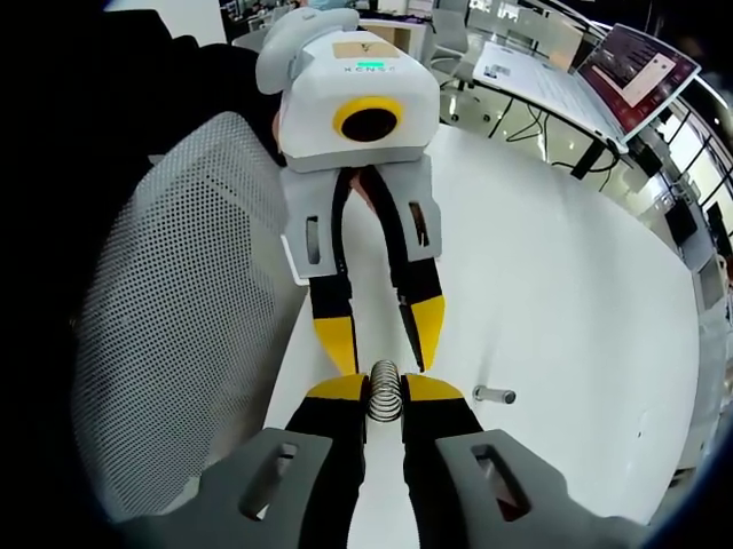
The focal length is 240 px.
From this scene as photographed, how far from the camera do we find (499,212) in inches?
11.56

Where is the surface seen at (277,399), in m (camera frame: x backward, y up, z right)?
(-0.196, -0.124, -0.094)

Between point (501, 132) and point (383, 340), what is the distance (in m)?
2.217

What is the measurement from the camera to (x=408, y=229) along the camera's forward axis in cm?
13.0

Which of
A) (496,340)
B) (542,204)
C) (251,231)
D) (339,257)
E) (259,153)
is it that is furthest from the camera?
(542,204)

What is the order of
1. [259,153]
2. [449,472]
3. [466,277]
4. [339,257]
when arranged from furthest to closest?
[466,277], [259,153], [339,257], [449,472]

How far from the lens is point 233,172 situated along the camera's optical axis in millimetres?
160

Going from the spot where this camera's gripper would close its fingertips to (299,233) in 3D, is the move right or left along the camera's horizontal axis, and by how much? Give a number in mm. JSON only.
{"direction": "left", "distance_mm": 44}

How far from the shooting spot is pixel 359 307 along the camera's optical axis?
0.237 meters

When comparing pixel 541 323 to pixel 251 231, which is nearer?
pixel 251 231

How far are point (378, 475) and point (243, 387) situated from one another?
0.529 ft

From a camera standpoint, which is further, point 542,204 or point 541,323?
point 542,204

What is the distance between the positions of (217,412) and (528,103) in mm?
519

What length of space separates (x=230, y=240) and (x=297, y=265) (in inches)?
4.09

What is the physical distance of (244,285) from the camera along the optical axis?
0.202 meters

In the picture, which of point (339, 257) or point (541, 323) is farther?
point (541, 323)

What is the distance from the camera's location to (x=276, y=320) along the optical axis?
24.3 centimetres

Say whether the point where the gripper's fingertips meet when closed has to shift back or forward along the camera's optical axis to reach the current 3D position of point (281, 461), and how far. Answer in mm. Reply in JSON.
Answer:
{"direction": "back", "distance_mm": 78}

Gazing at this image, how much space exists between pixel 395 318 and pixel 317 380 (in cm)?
9.6

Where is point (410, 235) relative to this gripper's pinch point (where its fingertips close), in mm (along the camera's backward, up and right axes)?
(-4, 81, 15)

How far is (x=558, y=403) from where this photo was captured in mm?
191

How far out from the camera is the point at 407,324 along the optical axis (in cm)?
14.0

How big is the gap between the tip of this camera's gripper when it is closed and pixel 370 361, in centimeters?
9.3

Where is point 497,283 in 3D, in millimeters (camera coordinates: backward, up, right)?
(-251, -13, 137)

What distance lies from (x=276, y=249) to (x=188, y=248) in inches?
3.83

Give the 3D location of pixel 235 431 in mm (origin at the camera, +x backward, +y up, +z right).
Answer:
(-188, -175, -153)

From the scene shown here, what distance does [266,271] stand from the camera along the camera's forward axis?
223 millimetres
